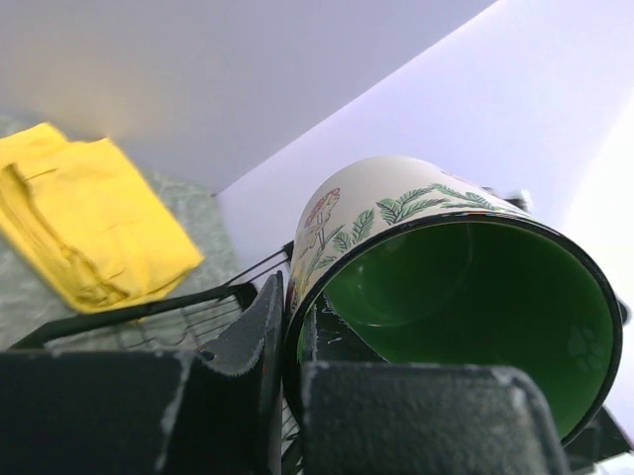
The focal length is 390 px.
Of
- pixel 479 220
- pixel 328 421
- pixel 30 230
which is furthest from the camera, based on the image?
pixel 30 230

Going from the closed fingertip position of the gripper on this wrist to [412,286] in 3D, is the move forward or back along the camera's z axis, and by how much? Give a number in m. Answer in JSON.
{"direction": "forward", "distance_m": 0.037}

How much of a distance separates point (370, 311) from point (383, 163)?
0.077m

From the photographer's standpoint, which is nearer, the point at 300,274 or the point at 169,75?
the point at 300,274

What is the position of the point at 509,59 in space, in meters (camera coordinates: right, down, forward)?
(0.362, -0.336, 0.716)

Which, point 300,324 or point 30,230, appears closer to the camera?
point 300,324

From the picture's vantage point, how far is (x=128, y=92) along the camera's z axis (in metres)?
0.574

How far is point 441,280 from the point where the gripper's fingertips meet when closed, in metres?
0.074

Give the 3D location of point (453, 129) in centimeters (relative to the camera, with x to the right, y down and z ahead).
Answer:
(26.5, -21.3, 74.2)

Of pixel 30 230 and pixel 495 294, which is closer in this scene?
pixel 495 294

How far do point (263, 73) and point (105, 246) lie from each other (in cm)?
38.1

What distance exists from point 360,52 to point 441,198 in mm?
696

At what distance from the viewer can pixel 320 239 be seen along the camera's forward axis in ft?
0.393

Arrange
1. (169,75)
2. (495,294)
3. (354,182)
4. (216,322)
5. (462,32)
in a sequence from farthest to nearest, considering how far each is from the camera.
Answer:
(462,32) > (216,322) > (169,75) > (495,294) > (354,182)

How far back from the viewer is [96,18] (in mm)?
463

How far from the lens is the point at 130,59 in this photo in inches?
20.86

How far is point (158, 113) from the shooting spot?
2.078 ft

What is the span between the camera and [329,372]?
1.30 inches

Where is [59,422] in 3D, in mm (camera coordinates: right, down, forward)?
(-20, 15, 31)

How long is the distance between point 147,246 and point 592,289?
0.568 metres

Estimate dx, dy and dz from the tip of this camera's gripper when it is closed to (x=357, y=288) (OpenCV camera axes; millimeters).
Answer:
(26, 6, 40)

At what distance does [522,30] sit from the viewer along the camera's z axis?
0.712 meters

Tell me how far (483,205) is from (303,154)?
0.783m

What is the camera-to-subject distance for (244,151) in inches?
32.79

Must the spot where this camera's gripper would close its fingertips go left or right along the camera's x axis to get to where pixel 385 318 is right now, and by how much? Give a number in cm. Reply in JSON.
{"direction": "right", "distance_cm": 4.0}

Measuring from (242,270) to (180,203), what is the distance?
0.195 meters

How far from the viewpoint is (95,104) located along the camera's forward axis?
0.566 m
